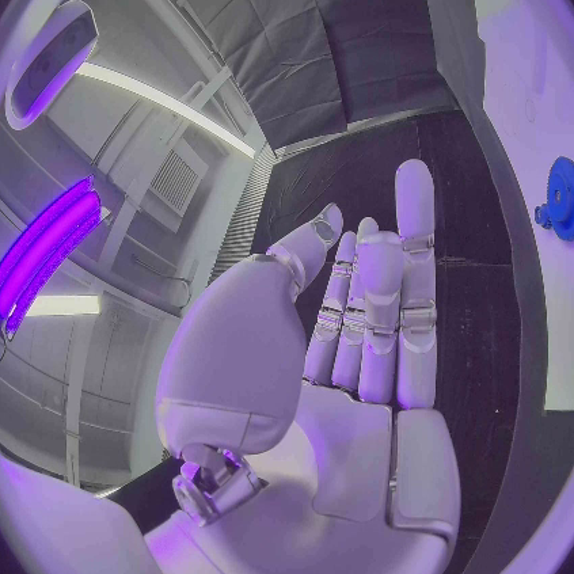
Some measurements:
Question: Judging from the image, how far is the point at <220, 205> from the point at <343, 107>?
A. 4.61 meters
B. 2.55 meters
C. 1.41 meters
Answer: C

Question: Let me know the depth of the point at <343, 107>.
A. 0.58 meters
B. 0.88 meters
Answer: B

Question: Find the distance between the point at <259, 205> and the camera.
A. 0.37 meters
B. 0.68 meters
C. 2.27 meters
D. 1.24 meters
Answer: D

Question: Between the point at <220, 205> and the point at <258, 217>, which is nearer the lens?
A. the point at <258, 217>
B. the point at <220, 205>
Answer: A

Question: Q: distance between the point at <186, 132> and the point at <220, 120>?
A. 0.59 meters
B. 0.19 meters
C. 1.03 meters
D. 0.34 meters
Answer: A

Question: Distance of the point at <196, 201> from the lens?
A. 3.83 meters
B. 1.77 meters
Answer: B

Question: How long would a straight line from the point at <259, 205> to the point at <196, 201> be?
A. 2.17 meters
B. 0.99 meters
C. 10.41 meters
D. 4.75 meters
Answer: B

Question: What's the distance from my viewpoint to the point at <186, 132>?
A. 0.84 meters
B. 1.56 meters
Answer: B

